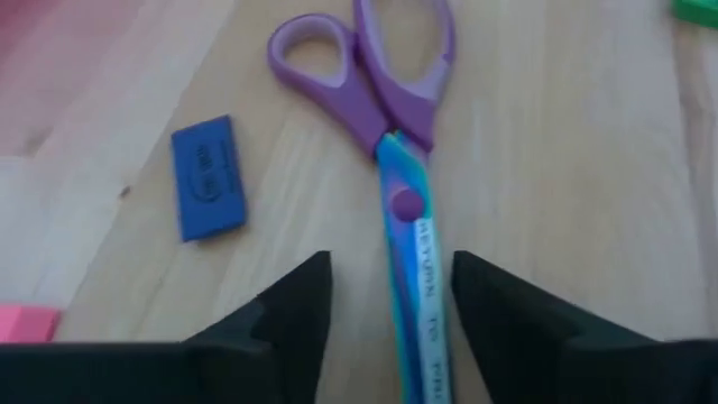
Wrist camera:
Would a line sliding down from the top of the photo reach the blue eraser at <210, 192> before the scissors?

no

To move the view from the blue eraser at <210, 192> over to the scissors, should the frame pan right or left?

right

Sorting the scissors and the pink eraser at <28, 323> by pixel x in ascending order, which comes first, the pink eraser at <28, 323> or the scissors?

the pink eraser

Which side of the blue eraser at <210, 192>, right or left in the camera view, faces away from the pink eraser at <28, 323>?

right

